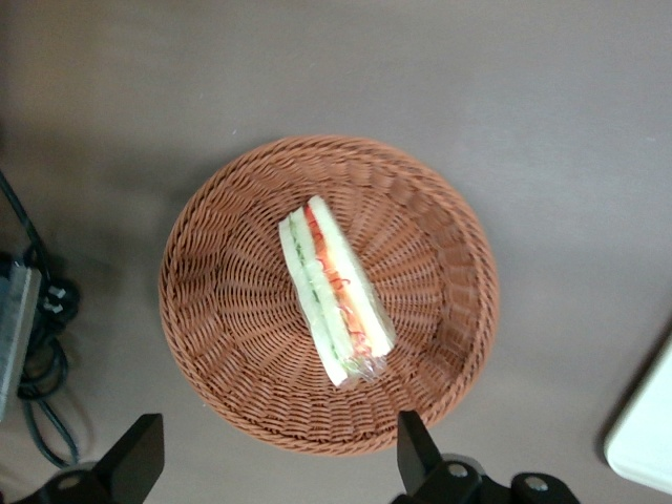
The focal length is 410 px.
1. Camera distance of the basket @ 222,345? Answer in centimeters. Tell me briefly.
The estimated depth of the basket @ 222,345 from the camera is 39.9 centimetres.
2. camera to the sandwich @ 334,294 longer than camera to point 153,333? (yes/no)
no
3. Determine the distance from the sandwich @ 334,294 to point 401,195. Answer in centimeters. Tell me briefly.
The real-world distance between the sandwich @ 334,294 and point 401,195 is approximately 11.2 centimetres.
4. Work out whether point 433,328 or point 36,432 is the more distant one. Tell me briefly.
Of point 433,328 and point 36,432, the one sitting further away is point 36,432.
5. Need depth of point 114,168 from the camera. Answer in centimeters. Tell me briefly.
The depth of point 114,168 is 38.0 centimetres.
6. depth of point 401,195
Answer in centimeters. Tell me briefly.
Looking through the camera, point 401,195 is about 35.0 centimetres away.
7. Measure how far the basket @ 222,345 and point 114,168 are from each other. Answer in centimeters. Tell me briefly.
The distance of the basket @ 222,345 from point 114,168 is about 19.6 centimetres.
